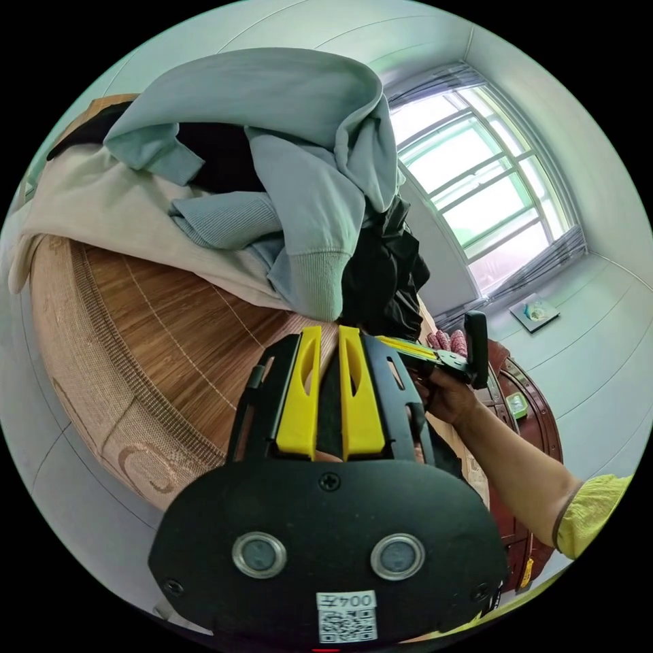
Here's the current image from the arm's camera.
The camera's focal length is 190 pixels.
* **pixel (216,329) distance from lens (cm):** 23.5
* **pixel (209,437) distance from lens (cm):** 16.6
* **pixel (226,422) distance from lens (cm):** 19.2
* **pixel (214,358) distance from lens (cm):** 21.6
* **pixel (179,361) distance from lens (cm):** 17.8
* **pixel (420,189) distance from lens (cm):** 235.9
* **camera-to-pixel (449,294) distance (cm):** 294.5
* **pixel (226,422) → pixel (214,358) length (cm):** 8.1
